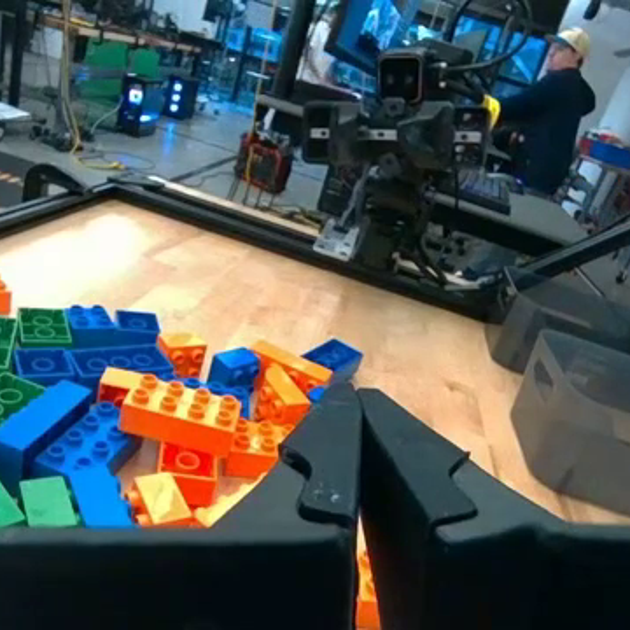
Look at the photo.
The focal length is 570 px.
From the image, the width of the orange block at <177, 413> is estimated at 32 mm.
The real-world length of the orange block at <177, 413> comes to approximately 61 mm.
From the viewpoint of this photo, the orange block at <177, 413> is 313 mm away.
